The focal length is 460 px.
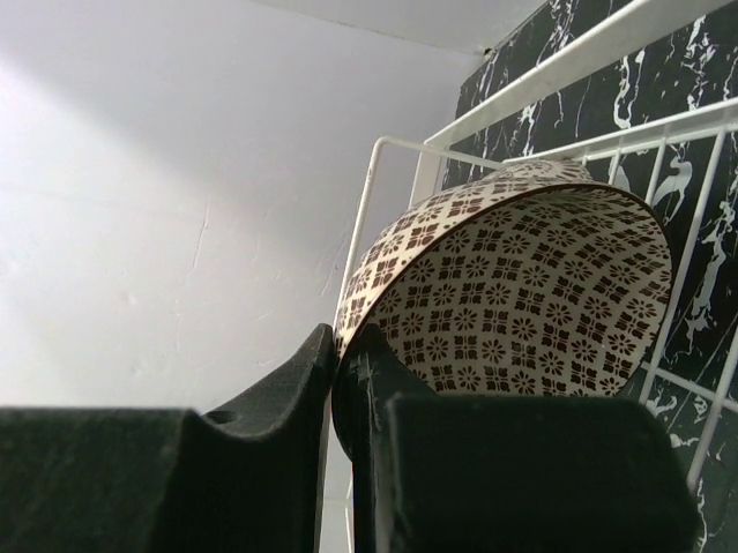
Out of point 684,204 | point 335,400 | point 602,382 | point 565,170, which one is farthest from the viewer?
point 684,204

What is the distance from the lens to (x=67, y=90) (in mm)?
595

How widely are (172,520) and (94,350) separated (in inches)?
29.54

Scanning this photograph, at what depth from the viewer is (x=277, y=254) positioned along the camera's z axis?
662 mm

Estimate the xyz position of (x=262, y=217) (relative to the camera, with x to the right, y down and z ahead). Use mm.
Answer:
(-152, -84, 650)

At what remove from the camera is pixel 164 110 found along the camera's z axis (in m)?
0.61

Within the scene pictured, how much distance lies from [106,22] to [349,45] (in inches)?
12.36

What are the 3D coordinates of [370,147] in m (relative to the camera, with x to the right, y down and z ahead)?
(0.002, -0.182, 0.643)

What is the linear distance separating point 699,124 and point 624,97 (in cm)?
14.5

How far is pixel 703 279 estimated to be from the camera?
19.4cm

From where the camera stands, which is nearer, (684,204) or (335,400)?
(335,400)

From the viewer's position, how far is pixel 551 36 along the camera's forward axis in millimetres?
383

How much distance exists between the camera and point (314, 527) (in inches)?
4.01

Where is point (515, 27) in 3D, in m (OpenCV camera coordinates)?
(0.155, -0.264, 0.479)

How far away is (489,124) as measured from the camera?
20.7 cm

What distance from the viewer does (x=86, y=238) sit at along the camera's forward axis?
63.4 centimetres

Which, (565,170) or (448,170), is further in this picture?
(448,170)

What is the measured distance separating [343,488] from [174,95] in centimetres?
65.4

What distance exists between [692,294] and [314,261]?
20.54 inches

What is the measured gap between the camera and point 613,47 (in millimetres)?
115

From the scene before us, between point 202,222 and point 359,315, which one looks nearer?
point 359,315

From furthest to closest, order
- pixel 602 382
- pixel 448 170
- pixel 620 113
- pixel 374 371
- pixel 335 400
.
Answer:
pixel 448 170
pixel 620 113
pixel 602 382
pixel 335 400
pixel 374 371

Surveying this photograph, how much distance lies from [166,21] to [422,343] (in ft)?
2.02
